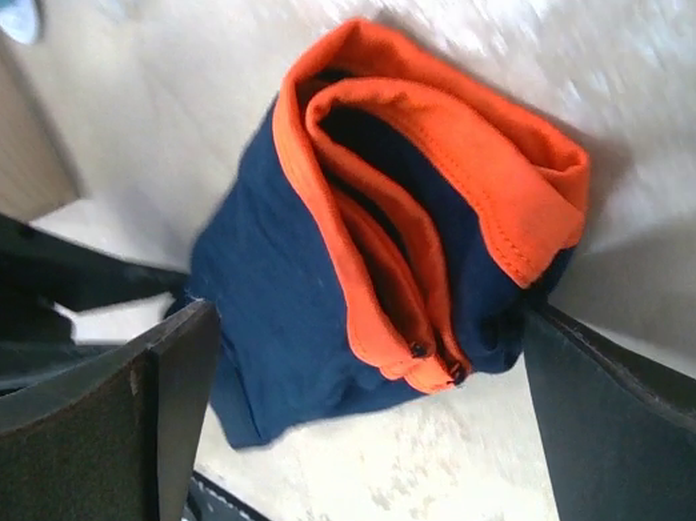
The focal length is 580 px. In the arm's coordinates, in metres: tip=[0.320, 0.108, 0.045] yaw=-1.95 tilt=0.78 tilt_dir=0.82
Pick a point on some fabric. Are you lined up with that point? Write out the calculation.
Fabric: pixel (399, 219)
Spot straight below the gripper: (369, 311)
Gap right in the picture ~ -0.002 m
Gap up in the picture ~ 0.021 m
Picture right, in the arm's axes = (cos(yaw), sin(yaw)) = (cos(-1.95), sin(-1.95)) = (-0.370, -0.929)
Picture up, in the arm's axes = (-sin(yaw), cos(yaw)) = (0.929, -0.370)
Move = gap right * picture right + gap up * picture up = -0.002 * (-0.370, -0.929) + 0.021 * (0.929, -0.370) = (0.020, -0.006) m
New position = tip + move = (0.320, 0.108) + (0.020, -0.006) = (0.340, 0.102) m
Length of the move = sqrt(0.020**2 + (-0.006)**2) = 0.021 m
Lined up (within 0.02 m)? 0.021 >= 0.02, so no
